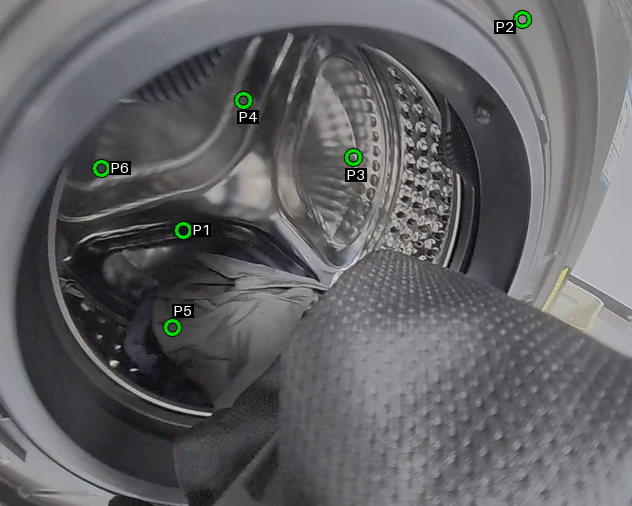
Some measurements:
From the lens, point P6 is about 291 mm away.
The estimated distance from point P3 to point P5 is 348 mm.
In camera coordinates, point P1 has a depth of 356 mm.
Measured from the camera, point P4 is 314 mm away.
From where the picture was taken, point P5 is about 267 mm away.
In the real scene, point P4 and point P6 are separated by 180 mm, point to point.
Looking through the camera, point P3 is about 450 mm away.
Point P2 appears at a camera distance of 91 mm.
